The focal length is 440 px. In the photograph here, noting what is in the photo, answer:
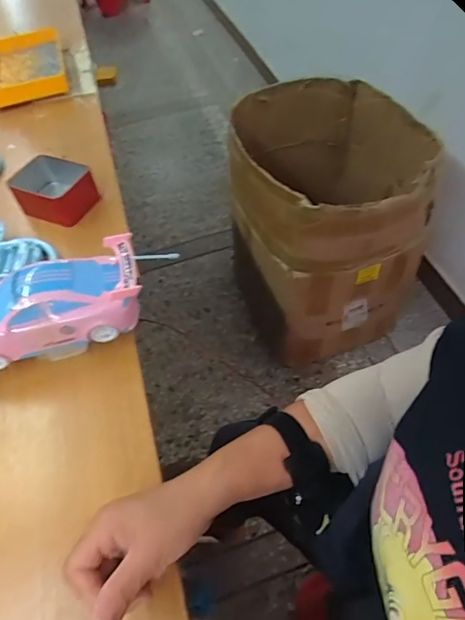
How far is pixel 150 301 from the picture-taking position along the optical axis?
55.76 inches

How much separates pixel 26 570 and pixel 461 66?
87.7cm

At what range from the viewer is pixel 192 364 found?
131.0 centimetres

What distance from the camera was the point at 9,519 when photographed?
387mm

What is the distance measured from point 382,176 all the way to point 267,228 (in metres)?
0.45

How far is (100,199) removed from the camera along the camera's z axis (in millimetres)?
620

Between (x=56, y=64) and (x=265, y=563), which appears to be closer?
(x=56, y=64)

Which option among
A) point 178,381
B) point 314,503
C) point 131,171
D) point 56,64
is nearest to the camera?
point 314,503

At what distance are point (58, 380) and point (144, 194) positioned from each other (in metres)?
1.30

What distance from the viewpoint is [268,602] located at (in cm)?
97.7

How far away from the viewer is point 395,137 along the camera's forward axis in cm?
102.0

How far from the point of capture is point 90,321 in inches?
16.81

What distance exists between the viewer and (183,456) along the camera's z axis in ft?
3.78

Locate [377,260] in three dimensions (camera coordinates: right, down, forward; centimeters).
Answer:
(33.5, -11.3, 100.4)

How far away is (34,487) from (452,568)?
0.34 meters

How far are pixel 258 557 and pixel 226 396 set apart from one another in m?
0.41

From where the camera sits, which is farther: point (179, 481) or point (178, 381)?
point (178, 381)

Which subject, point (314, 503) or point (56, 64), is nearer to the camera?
point (314, 503)

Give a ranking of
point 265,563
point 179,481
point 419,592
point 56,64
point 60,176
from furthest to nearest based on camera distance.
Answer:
point 265,563 > point 56,64 > point 60,176 > point 179,481 > point 419,592

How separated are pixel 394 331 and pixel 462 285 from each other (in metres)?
0.29

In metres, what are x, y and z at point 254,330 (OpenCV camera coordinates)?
(0.069, 0.062, 1.342)

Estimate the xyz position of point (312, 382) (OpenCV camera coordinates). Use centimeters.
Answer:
(23.3, 21.1, 126.9)

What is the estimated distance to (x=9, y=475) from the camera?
405 mm
